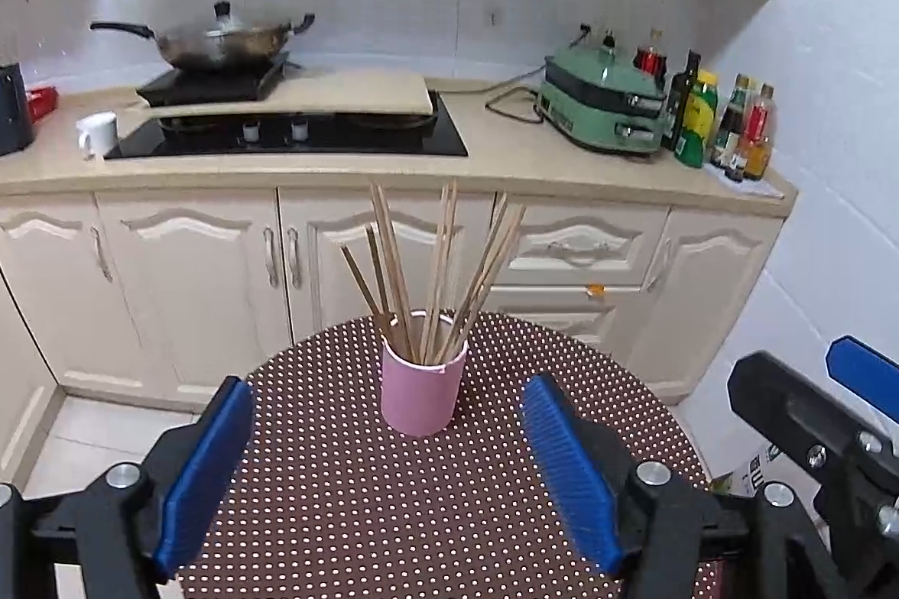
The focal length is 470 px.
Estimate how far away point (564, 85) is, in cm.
97.5
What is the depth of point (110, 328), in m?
1.018
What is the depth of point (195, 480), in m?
0.081
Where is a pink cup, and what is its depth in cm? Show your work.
Pixel: (417, 396)
Endpoints: (382, 388), (459, 390)
Span in pixels = √((459 - 382)² + (390 - 388)²) = 77 px
Physical span ≈ 7.5 cm
Distance from the camera = focal length · physical span / span in pixels = 470 · 7.5 / 77 = 45.8 cm
